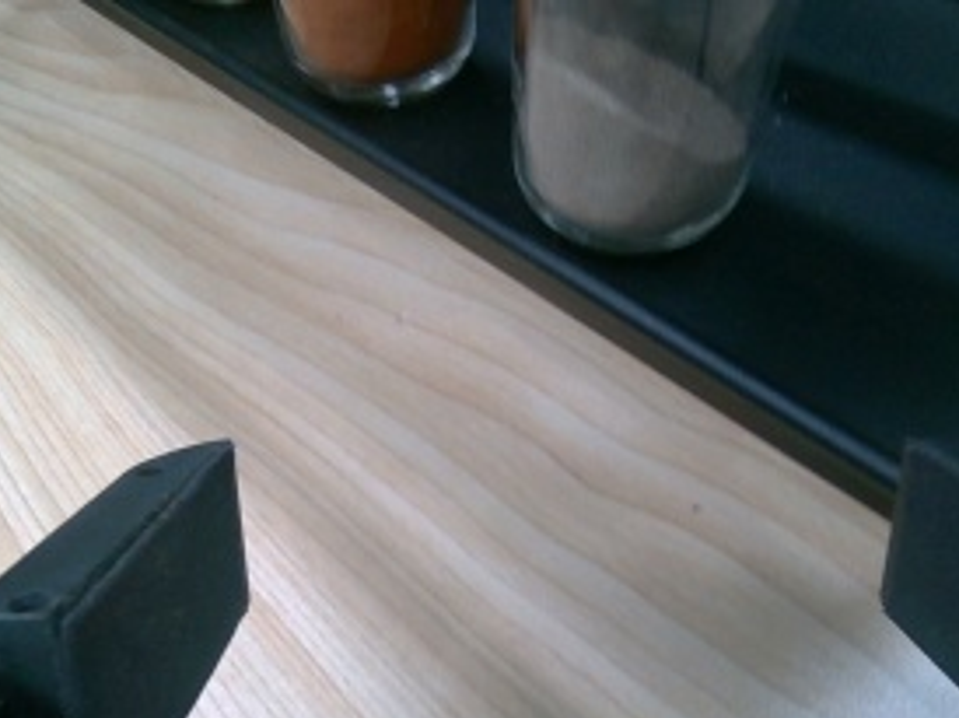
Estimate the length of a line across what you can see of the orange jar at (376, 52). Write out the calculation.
Physical span: about 5.2 cm
Edges: (292, 52), (467, 52)
Span in pixels = 467 - 292 = 175 px
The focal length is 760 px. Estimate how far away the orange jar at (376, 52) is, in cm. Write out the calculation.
Depth = focal length * physical span / span in pixels = 760 * 5.2 / 175 = 22.6 cm
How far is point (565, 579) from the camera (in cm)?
16.3
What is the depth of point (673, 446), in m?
0.180
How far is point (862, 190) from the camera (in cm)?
20.6
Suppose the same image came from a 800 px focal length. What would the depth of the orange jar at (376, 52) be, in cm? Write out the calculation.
Depth = focal length * physical span / span in pixels = 800 * 5.2 / 175 = 23.8 cm
